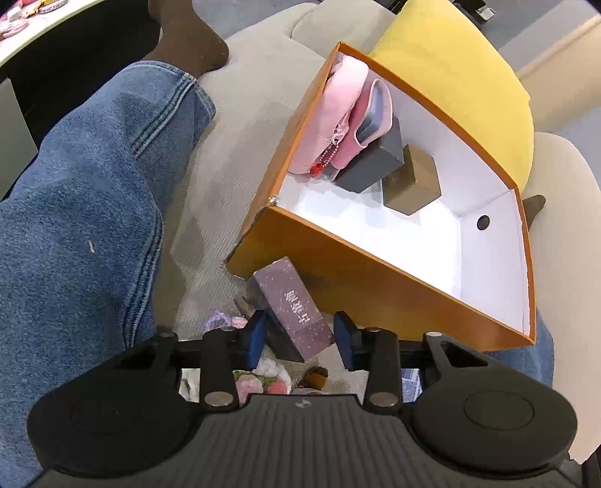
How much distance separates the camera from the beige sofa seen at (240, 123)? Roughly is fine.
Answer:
about 29 centimetres
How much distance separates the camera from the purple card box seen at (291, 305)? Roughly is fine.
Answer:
about 14 centimetres
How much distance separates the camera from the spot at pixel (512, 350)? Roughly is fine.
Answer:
about 27 centimetres
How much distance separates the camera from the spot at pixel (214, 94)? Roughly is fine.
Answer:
about 29 centimetres
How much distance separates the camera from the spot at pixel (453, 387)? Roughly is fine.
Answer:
about 6 centimetres
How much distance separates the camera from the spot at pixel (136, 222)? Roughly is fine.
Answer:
about 13 centimetres
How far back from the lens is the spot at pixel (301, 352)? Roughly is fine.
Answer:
about 13 centimetres
